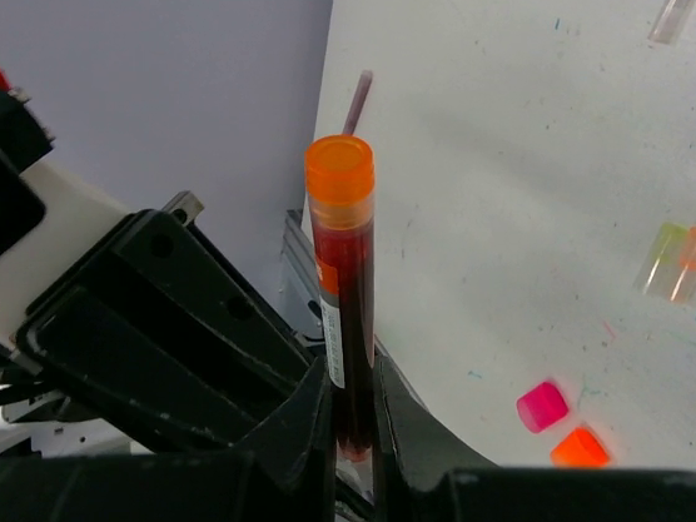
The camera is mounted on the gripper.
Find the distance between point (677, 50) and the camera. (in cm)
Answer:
I'd say 24.3 centimeters.
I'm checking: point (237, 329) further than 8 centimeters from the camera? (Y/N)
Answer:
Y
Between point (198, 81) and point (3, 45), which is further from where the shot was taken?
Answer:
Farther: point (198, 81)
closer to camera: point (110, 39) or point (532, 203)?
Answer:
Point (532, 203), I think.
